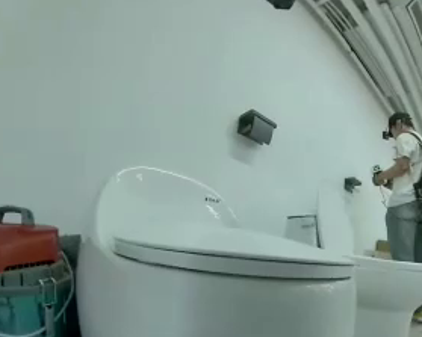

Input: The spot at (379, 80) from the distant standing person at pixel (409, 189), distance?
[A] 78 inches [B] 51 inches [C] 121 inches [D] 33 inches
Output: [A] 78 inches
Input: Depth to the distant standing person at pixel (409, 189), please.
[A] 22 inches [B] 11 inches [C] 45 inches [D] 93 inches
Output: [C] 45 inches
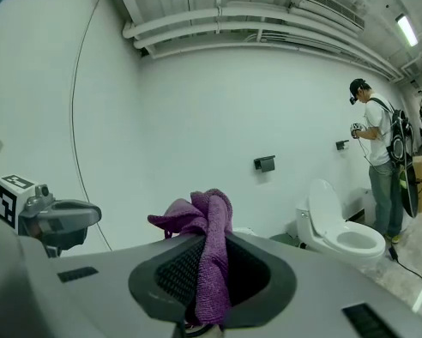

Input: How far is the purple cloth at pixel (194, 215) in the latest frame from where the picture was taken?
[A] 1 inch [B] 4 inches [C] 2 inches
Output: [B] 4 inches
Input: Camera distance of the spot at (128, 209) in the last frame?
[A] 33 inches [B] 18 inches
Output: [A] 33 inches
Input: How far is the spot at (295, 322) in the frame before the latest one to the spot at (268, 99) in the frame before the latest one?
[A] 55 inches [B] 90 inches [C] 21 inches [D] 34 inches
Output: [A] 55 inches
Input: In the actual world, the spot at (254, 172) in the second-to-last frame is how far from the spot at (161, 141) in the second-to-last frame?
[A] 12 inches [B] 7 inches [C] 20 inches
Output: [C] 20 inches
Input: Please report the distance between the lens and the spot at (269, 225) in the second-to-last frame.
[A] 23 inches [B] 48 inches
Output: [B] 48 inches
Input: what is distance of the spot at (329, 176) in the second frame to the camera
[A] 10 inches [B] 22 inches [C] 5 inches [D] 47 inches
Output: [D] 47 inches
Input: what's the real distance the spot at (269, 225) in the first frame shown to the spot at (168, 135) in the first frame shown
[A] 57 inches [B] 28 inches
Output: [B] 28 inches
